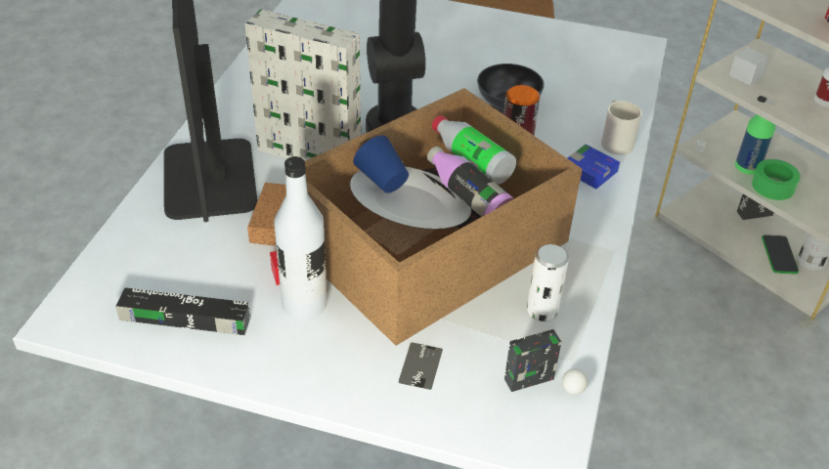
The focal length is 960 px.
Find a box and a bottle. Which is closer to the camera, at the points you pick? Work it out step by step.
Box: at (302, 84), depth ≈ 175.4 cm
Bottle: at (300, 247), depth ≈ 147.5 cm
Comparison: 147.5 < 175.4
Answer: bottle
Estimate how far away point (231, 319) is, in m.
1.536
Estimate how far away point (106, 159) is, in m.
2.929
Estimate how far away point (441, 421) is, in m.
1.447
